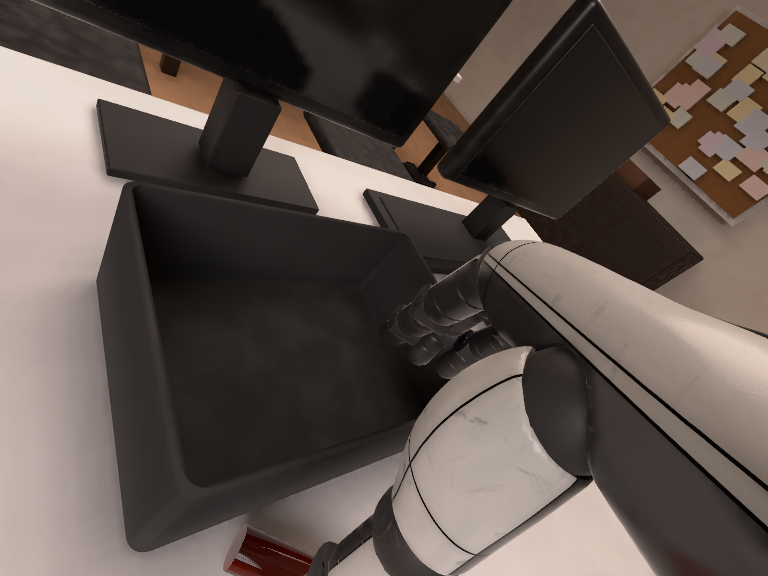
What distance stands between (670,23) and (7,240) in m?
5.73

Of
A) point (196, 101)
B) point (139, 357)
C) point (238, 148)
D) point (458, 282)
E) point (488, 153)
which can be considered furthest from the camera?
point (196, 101)

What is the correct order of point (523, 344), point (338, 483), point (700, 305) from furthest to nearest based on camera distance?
point (700, 305) > point (338, 483) > point (523, 344)

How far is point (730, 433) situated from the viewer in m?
0.06

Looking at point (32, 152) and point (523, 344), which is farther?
point (32, 152)

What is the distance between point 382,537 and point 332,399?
277 millimetres

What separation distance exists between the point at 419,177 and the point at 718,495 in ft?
9.64

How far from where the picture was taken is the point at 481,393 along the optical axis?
0.335ft

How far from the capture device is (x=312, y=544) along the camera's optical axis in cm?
30.6

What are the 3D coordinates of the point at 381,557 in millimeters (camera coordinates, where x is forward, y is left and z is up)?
(121, 1, -82)

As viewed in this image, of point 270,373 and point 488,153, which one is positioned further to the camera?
point 488,153

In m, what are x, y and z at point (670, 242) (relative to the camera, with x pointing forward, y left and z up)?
(3.344, -2.417, 0.384)

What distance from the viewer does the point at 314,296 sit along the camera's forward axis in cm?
46.8

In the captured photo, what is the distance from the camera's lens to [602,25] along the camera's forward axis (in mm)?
525

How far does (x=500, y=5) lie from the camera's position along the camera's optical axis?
484 millimetres

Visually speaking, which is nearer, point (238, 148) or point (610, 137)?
point (238, 148)

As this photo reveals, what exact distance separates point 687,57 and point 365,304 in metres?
4.98

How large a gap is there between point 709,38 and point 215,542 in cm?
526.6

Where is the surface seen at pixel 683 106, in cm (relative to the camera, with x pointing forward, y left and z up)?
(381.0, -287.9, 174.5)

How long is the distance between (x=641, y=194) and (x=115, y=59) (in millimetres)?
4216

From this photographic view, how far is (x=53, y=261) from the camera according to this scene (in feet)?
1.06

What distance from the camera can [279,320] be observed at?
413 mm

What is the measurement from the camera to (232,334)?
37.0 cm
